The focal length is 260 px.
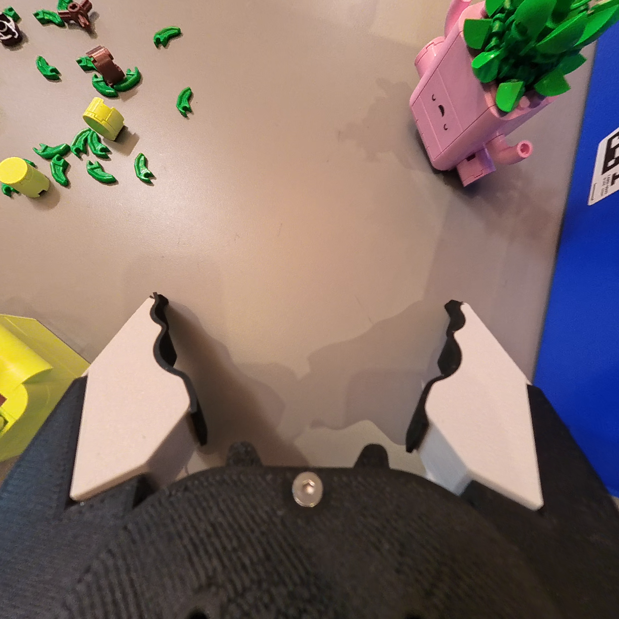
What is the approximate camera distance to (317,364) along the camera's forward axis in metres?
0.136

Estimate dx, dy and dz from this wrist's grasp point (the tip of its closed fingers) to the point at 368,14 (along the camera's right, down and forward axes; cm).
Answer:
(4.0, -18.6, 2.4)

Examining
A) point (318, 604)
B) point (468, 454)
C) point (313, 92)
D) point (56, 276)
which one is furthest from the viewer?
point (313, 92)

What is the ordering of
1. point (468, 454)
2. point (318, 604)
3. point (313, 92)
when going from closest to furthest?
point (318, 604) → point (468, 454) → point (313, 92)

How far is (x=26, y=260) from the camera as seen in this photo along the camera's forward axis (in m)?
0.144

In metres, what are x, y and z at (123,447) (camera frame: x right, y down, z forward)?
(-0.043, 0.032, 0.060)

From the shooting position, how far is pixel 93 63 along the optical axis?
152mm

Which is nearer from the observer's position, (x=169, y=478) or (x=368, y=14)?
(x=169, y=478)

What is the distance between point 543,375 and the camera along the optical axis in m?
0.128

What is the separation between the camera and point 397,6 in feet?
0.583

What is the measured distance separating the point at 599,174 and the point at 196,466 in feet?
0.825

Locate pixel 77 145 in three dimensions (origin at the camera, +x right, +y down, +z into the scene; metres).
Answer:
(-0.136, -0.096, 0.152)

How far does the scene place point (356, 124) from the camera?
162 mm

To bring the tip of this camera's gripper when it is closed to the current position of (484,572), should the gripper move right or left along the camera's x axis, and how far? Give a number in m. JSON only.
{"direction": "right", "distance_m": 0.027}

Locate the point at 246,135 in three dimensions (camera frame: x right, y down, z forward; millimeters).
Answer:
(-39, -107, 159)

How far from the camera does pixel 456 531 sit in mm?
45

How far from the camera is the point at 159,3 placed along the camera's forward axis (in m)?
0.176

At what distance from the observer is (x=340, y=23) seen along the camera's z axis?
175 millimetres

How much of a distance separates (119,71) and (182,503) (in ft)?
0.752

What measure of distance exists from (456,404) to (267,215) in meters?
0.130

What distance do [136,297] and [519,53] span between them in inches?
7.82

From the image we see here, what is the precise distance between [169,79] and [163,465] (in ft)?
0.716

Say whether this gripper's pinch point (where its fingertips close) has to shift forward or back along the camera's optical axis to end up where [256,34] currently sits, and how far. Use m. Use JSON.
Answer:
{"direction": "forward", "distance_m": 0.020}

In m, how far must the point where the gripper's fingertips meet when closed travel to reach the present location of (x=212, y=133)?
0.111

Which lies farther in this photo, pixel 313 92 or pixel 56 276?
pixel 313 92

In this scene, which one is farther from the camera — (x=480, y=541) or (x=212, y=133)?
(x=212, y=133)

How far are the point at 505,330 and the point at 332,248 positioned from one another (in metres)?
0.103
